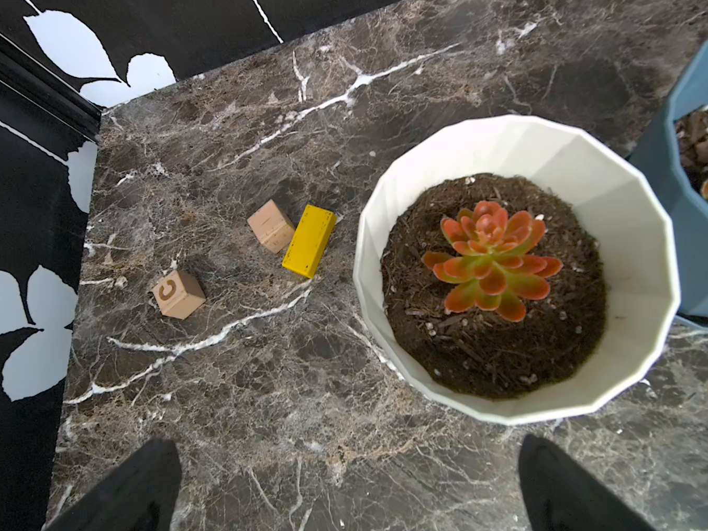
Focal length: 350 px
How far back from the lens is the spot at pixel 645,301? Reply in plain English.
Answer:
15.7 centimetres from the camera.
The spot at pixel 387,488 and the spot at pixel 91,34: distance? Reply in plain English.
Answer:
I get 53.3 centimetres.
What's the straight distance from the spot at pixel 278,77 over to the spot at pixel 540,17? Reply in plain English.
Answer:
Roughly 27.2 centimetres in a straight line.
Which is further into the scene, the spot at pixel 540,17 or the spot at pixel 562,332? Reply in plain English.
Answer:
The spot at pixel 540,17, it's more distant.
